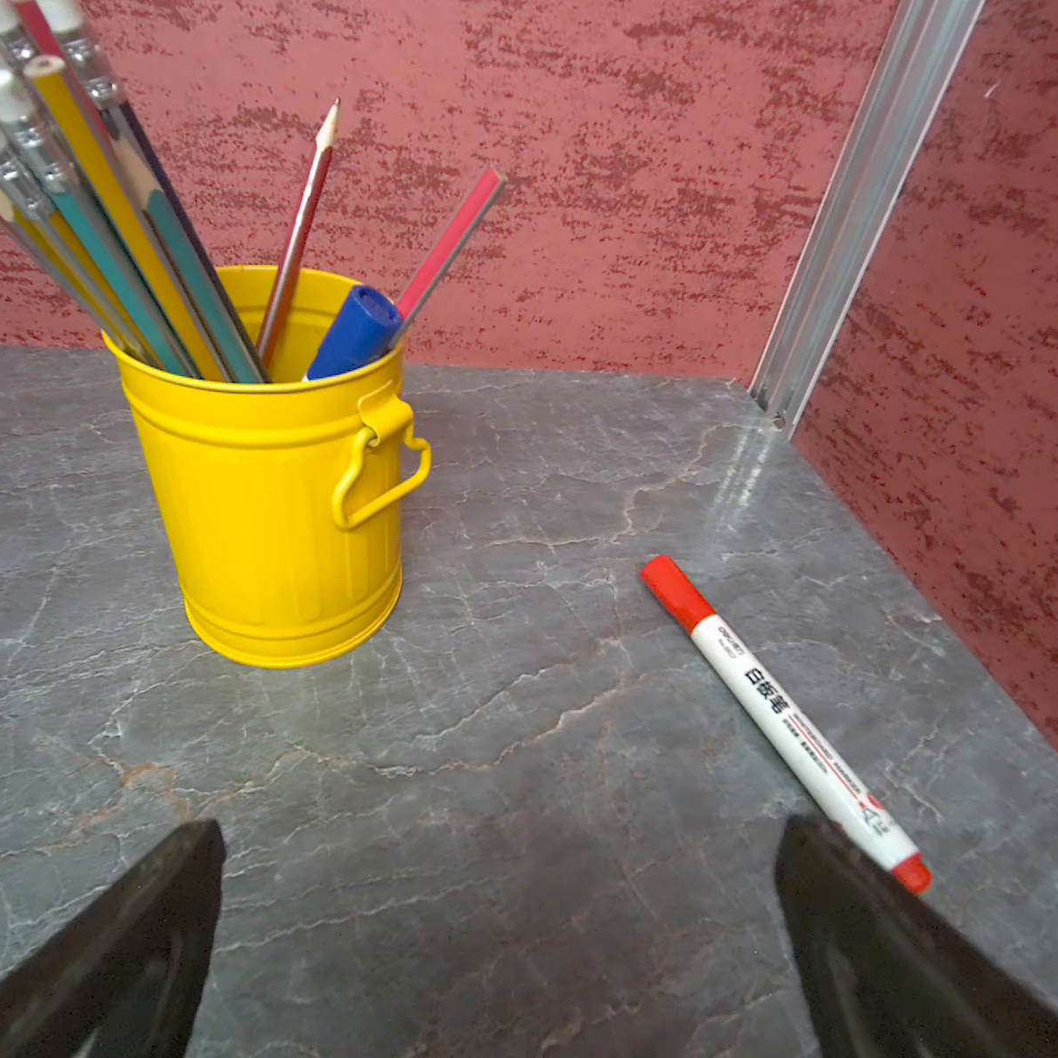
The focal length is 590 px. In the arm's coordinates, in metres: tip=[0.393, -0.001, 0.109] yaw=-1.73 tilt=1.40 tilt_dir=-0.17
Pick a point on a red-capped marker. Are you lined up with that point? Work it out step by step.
Red-capped marker: at (778, 716)
Where the gripper would land, going straight down: (467, 1056)
Gap right in the picture ≈ 0.114 m
Gap up in the picture ≈ 0.094 m
Picture right, in the arm's axes = (cos(yaw), sin(yaw)) = (cos(-1.73), sin(-1.73)) = (-0.159, -0.987)
Picture up, in the arm's axes = (-sin(yaw), cos(yaw)) = (0.987, -0.159)
Move = gap right × picture right + gap up × picture up = 0.114 × (-0.159, -0.987) + 0.094 × (0.987, -0.159) = (0.075, -0.127) m
New position = tip + move = (0.393, -0.001) + (0.075, -0.127) = (0.468, -0.128) m
Distance to move = √(0.075² + (-0.127)²) = 0.147 m
Lined up (within 0.02 m)? 0.147 ≥ 0.02, so no
